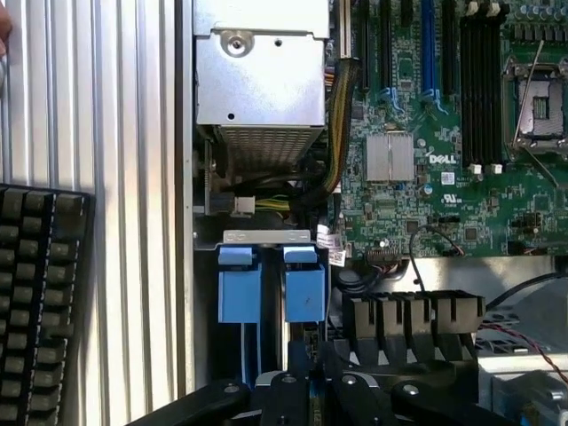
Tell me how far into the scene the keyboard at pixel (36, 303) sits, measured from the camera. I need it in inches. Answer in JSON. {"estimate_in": 11.2}
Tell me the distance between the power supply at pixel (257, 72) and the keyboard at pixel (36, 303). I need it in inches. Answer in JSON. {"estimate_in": 10.4}
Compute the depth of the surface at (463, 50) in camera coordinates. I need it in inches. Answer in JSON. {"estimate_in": 12.7}
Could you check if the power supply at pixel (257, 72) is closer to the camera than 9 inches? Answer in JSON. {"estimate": true}
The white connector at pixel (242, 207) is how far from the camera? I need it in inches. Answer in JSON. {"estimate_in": 8.9}
